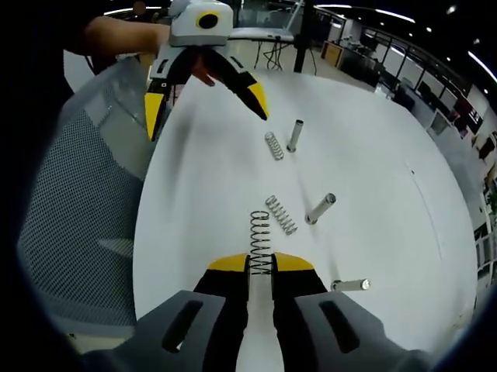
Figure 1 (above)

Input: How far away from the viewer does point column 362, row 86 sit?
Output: 311.4 centimeters
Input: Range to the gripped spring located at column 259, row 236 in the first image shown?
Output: 18.3 centimeters
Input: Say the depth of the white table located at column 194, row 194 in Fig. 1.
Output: 20.6 centimeters
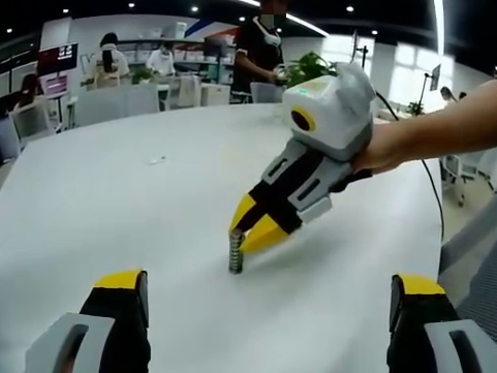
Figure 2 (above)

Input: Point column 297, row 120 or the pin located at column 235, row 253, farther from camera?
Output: the pin located at column 235, row 253
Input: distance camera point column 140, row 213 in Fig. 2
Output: 31.4 centimeters
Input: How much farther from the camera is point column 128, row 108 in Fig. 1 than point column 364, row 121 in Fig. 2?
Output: 4.2 centimeters
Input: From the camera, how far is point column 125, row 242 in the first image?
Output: 16.6 centimeters
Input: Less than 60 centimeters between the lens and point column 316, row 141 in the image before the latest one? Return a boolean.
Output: true
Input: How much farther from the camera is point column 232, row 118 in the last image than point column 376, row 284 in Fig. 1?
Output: 79.0 centimeters
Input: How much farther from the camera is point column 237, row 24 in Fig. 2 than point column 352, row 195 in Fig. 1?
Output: 435.3 centimeters
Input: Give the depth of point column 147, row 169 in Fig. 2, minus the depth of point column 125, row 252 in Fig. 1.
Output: 28.2 centimeters
